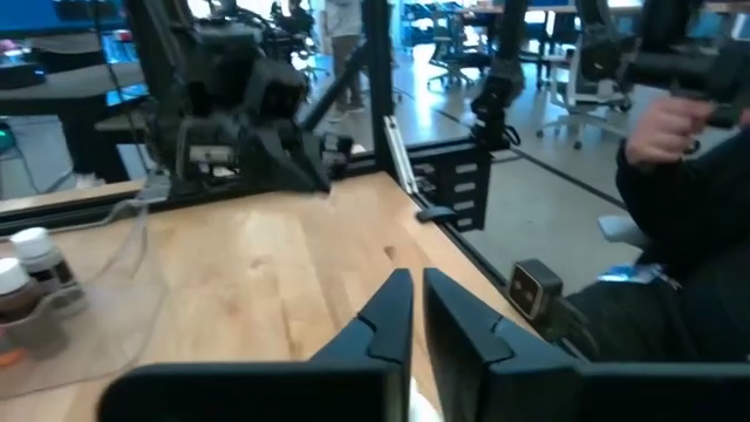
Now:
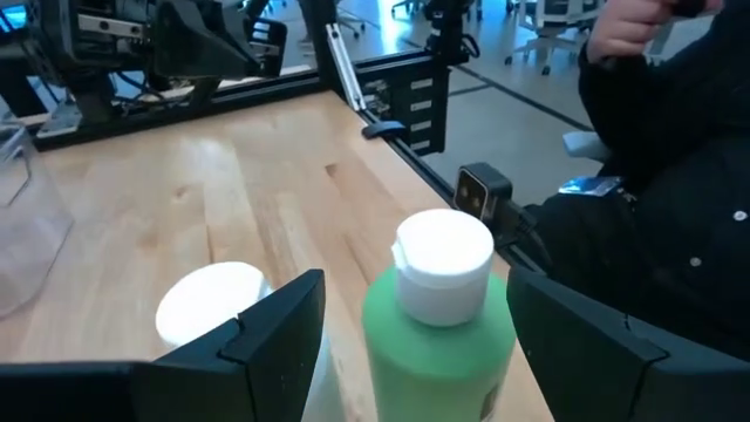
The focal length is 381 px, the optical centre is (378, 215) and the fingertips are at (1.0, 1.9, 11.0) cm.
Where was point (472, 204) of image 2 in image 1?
[525, 297]
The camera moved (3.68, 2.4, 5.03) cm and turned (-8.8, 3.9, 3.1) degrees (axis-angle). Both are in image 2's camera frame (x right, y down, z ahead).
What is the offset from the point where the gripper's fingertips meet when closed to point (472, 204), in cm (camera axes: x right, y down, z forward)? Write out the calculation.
Match in image 1: (525, 297)
Lens distortion: small
Corrected for the turn = (525, 297) rotated by (8.8, -3.9, -3.1) degrees = (496, 229)
Disparity in y = 229 - 204 = 25 px
Pixels from centre = 229 - 215 = 14 px
Depth = (focal length · move down - pixels from centre · move ahead) / disparity = (381 · 2.4 - 14 · 5.03) / 25 = (914.4 - 70.42) / 25 = 843.98 / 25 = 33.8 cm
Right of the camera = (x - centre x) · depth / focal length = (472 - 378) · 33.8 / 381 = 8.3 cm
Down from the camera = (y - centre y) · depth / focal length = (204 - 215) · 33.8 / 381 = -1.0 cm
Offset = (right, down, depth) - fingertips = (8.3, -1.0, 33.8) - (1.0, 1.9, 11.0) = (7.3, -2.9, 22.8) cm
Between the fingers? no
